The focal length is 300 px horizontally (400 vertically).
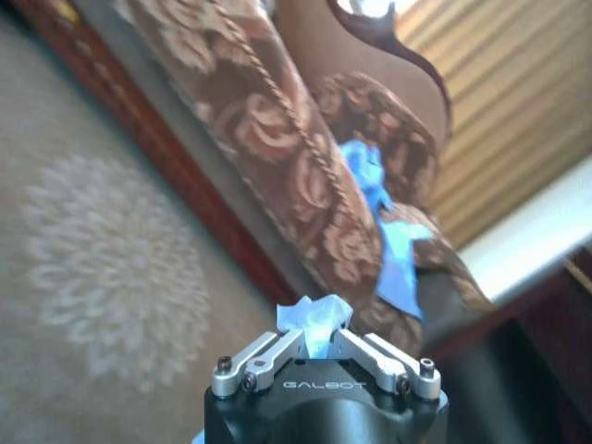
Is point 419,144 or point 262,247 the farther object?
point 419,144

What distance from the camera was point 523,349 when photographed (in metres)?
0.604

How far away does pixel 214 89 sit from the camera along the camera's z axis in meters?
0.635

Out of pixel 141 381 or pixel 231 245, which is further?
pixel 231 245

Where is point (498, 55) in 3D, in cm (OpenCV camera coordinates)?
(159.9, -102.4, 240.7)

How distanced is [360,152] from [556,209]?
8.613 feet

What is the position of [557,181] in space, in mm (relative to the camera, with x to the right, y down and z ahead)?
(2560, -319, 2965)

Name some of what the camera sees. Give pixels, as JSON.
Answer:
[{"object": "garbage bag", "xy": [314, 319]}]

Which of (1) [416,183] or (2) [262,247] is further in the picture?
(1) [416,183]

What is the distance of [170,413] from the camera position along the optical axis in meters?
0.617

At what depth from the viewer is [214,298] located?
898mm

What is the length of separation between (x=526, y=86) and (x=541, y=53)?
200 mm

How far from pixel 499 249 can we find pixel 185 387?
3.119 m

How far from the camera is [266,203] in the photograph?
765mm

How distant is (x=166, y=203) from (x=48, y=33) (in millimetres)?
386

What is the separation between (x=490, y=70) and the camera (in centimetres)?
245.4

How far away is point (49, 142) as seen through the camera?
626 millimetres

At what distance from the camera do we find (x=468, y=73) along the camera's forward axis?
8.022 feet
